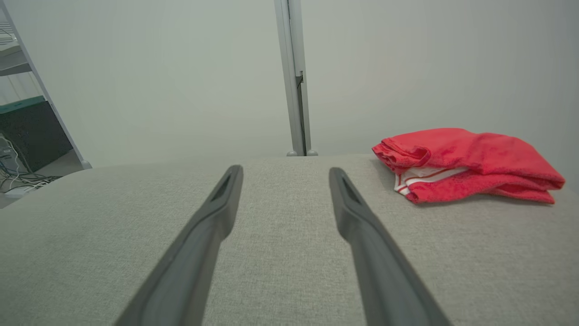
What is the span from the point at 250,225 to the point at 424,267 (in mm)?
198

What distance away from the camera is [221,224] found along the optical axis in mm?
80

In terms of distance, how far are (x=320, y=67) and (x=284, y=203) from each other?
1.594 feet

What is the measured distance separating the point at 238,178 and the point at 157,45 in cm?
82.0

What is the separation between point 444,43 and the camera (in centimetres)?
57.2

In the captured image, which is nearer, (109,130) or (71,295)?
(71,295)

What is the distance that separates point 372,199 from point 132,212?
0.366 metres

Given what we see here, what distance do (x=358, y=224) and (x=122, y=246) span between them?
32.5cm

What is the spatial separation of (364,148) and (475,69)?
36.4 cm

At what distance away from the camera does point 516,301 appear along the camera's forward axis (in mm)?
172

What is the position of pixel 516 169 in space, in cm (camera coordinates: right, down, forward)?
(29.1, 1.2, 27.0)

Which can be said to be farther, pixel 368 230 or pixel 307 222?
pixel 307 222

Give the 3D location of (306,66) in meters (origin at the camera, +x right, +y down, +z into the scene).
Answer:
(0.056, -0.278, 0.661)

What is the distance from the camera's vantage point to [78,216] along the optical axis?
35.9 centimetres

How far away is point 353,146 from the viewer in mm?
753

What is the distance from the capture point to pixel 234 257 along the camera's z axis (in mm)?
245

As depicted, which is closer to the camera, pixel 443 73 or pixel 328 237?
pixel 328 237

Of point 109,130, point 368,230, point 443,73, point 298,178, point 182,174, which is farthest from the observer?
point 109,130

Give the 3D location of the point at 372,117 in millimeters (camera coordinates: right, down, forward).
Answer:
(265, -132, 697)

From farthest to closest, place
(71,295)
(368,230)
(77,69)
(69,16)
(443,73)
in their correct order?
(77,69), (69,16), (443,73), (71,295), (368,230)

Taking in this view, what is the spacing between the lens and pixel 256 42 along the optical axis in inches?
25.76

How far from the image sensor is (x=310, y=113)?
0.727 metres

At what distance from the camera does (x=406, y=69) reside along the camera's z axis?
2.027ft
